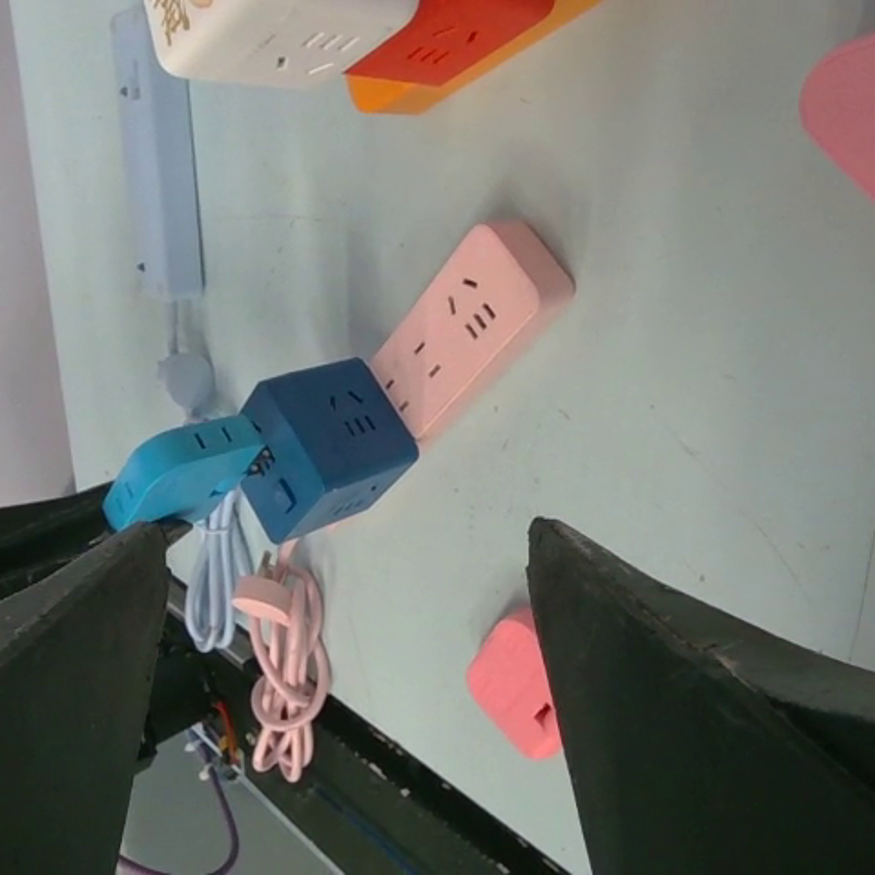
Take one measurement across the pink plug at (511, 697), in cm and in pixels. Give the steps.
True size: about 6.6 cm
Edge pixels: (495, 627), (525, 755)
Size in the image = sqrt((525 - 495)^2 + (755 - 627)^2) = 131 px
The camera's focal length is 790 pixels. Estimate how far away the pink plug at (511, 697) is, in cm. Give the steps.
Depth = focal length * true size / size in the image = 790 * 6.6 / 131 = 39.8 cm
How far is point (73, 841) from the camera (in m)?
0.097
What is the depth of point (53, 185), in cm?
65.6
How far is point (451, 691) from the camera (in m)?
0.437
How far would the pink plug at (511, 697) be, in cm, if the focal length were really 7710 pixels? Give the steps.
Depth = focal length * true size / size in the image = 7710 * 6.6 / 131 = 388.4 cm
